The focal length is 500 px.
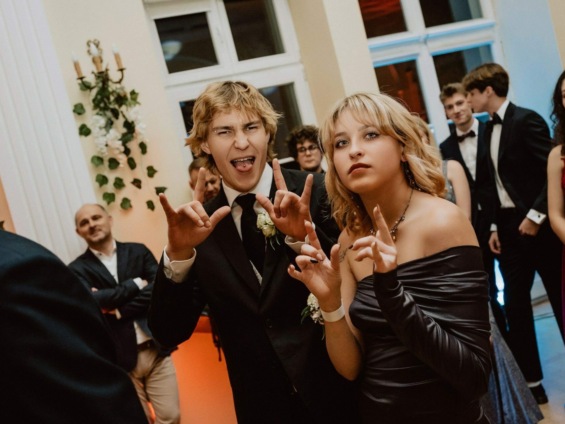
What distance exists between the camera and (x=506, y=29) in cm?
476

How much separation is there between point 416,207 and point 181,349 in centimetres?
267

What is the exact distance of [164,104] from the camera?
3.73 m

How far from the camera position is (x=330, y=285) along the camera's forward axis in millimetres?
1332

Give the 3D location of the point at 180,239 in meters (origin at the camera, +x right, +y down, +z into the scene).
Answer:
(-0.30, 0.08, 1.48)

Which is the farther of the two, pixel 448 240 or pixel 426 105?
pixel 426 105

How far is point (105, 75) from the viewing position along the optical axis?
3487 mm

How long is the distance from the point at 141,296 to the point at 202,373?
77cm

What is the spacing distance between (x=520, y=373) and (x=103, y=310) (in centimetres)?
244

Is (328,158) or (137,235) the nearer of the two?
(328,158)

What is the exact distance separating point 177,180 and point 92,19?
128 cm

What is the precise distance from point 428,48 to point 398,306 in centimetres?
410

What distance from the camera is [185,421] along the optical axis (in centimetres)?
350

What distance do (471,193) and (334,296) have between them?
2.45 m

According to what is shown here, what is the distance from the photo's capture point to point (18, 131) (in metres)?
3.41

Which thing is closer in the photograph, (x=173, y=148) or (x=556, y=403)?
(x=556, y=403)

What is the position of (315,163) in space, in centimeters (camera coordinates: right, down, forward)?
(24, -35, 363)

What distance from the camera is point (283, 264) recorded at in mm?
1591

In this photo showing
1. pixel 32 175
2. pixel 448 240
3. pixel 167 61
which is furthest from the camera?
pixel 167 61

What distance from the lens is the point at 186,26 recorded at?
4193 millimetres

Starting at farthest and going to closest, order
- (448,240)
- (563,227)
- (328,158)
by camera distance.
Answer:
(563,227)
(328,158)
(448,240)

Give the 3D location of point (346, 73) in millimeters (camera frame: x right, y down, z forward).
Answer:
(512, -1105, 4008)

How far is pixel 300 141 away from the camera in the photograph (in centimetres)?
369
